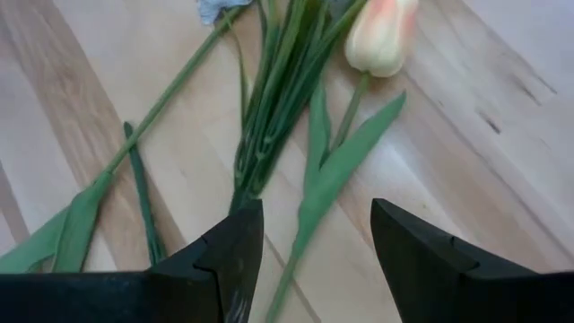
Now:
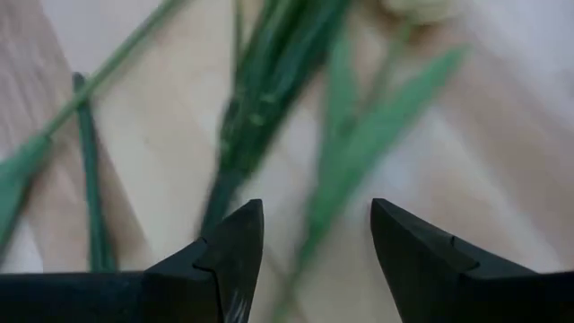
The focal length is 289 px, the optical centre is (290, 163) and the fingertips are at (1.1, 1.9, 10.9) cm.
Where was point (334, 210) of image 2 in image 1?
[318, 217]
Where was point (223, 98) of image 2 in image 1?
[236, 141]
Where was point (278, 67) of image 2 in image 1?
[274, 116]
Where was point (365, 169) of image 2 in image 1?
[340, 187]
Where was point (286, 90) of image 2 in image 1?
[281, 132]
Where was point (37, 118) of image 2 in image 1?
[99, 158]
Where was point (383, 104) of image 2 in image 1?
[351, 137]
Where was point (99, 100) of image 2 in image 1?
[143, 142]
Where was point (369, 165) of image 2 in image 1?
[343, 184]
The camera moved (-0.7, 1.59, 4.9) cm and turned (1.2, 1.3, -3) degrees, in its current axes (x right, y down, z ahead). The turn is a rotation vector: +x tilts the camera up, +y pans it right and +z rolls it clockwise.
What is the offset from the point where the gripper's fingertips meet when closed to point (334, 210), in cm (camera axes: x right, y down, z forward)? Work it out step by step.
In image 1: (318, 217)
Lens distortion: small
Corrected for the turn = (318, 217) rotated by (-1.2, -1.3, 3) degrees = (308, 224)
Shift in x = 308 - 334 = -26 px
Pixels from centre = 308 - 290 = 18 px
Depth = (focal length * move right - pixels from centre * move ahead) / shift = (289 * (-0.7) - 18 * 4.9) / (-26) = (-202.3 - 88.2) / (-26) = -290.5 / (-26) = 11.2 cm
Right of the camera = (x - centre x) * depth / focal length = (334 - 290) * 11.2 / 289 = 1.7 cm
Down from the camera = (y - centre y) * depth / focal length = (210 - 163) * 11.2 / 289 = 1.8 cm
From the fingertips = (right, down, depth) - fingertips = (1.7, 1.8, 11.2) - (1.1, 1.9, 10.9) = (0.6, -0.1, 0.3) cm
Between the fingers? yes
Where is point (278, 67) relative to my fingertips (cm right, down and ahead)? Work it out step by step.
In image 1: (274, 116)
Lens distortion: small
Corrected for the turn = (274, 116) rotated by (-1.2, -1.3, 3) degrees = (270, 121)
Shift in y = 121 - 67 = 54 px
Pixels from centre = 121 - 163 = -42 px
Depth = (focal length * move down - pixels from centre * move ahead) / shift = (289 * 1.59 - (-42) * 4.9) / 54 = (459.51 - (-205.8)) / 54 = 665.31 / 54 = 12.3 cm
Right of the camera = (x - centre x) * depth / focal length = (278 - 290) * 12.3 / 289 = -0.5 cm
Down from the camera = (y - centre y) * depth / focal length = (67 - 163) * 12.3 / 289 = -4.1 cm
From the fingertips = (right, down, depth) - fingertips = (-0.5, -4.1, 12.3) - (1.1, 1.9, 10.9) = (-1.6, -6.0, 1.4) cm
Between the fingers? no
